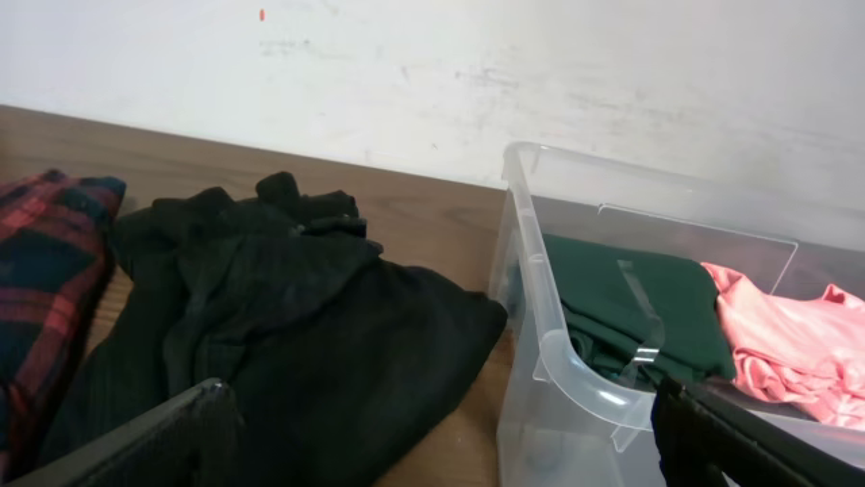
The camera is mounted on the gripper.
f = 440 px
With respect to the fingers, the plaid shirt located at (58, 209) is located on the left.
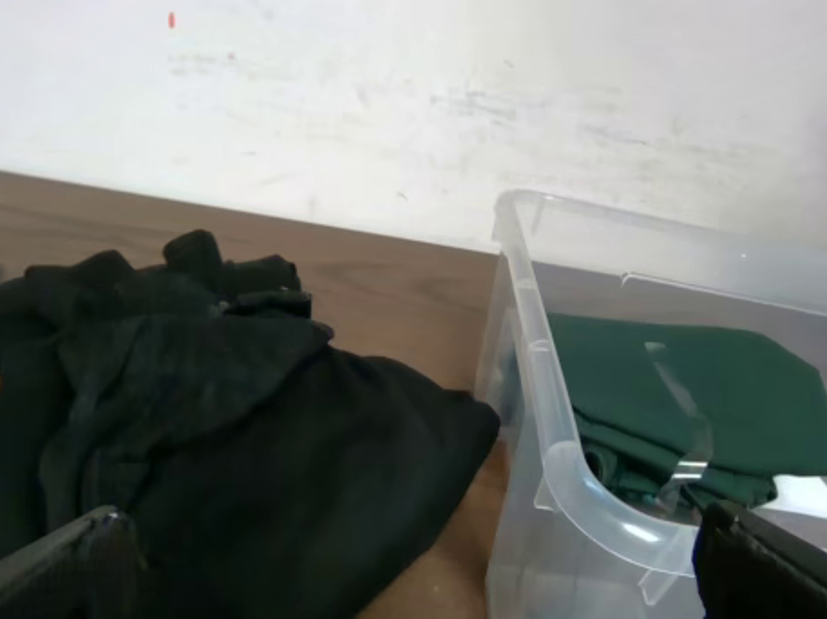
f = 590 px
With respect to the fingers, the green garment located at (755, 390) is located on the right.
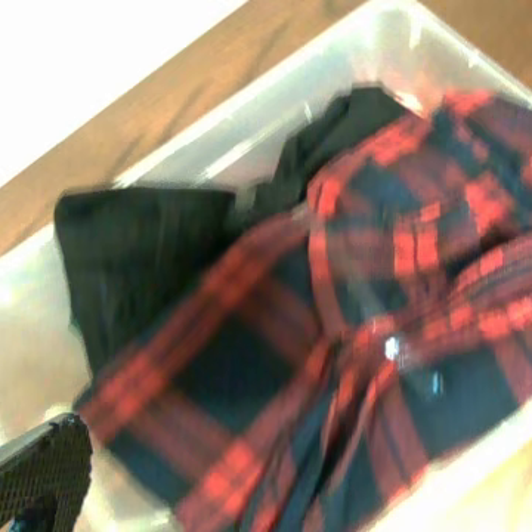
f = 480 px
With respect to the fingers, the container located at (390, 45) is located on the right.
